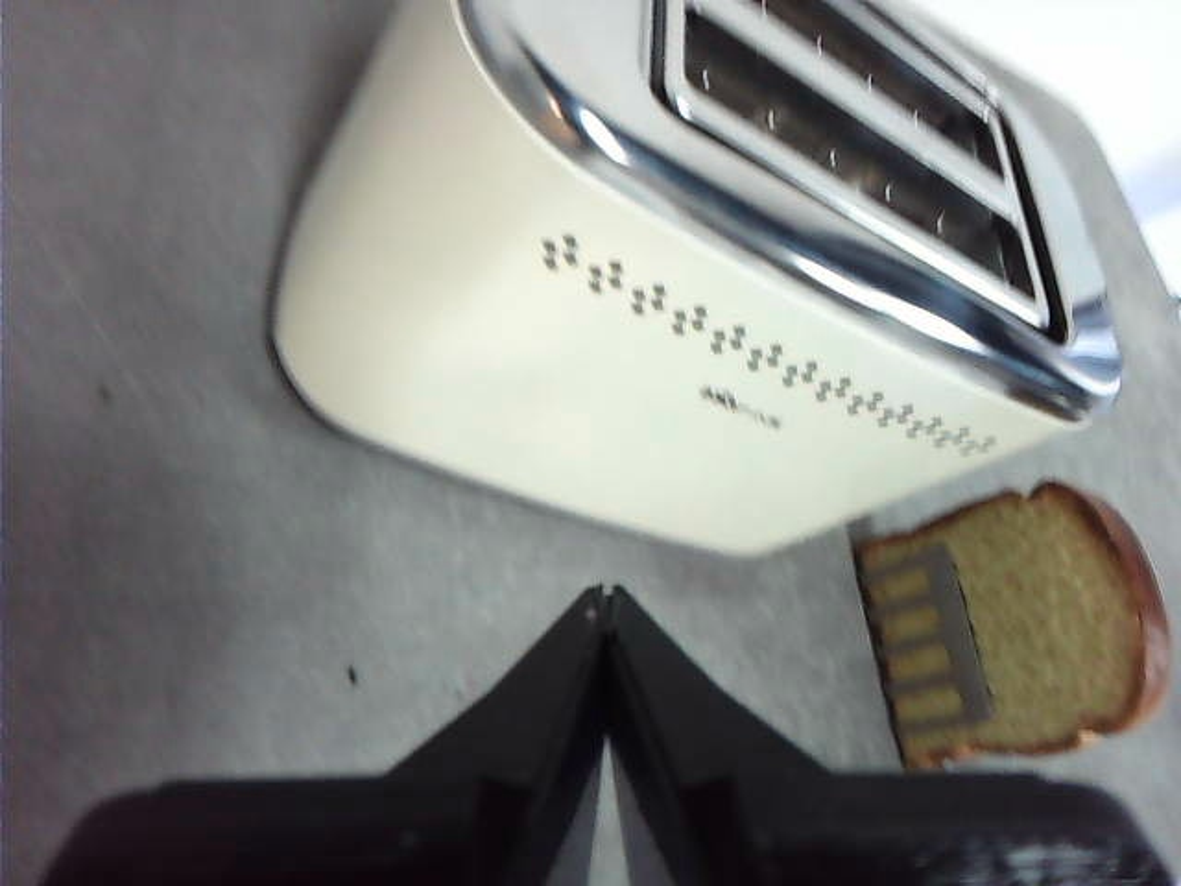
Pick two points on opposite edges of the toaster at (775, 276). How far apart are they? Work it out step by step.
Actual size ~ 28.2 cm
Endpoints: (281, 276), (1102, 276)
Apparent size = 1102 - 281 = 821 px
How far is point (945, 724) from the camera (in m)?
0.388
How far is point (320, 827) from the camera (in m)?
0.054
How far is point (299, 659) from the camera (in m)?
0.273
